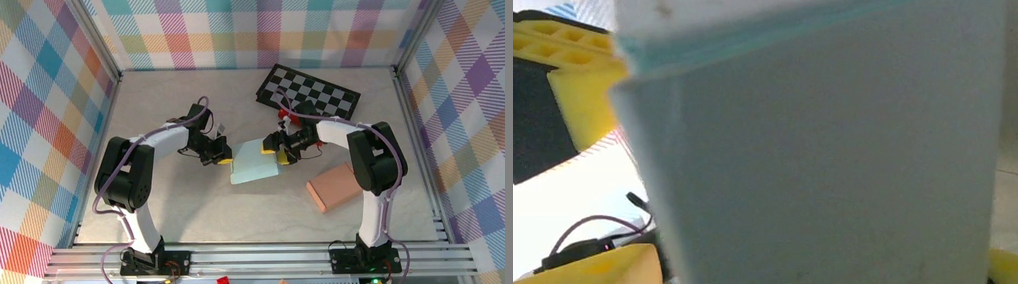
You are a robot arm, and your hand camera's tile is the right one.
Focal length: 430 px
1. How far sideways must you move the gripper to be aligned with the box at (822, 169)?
Right: 2 mm
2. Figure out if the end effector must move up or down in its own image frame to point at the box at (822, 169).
Up
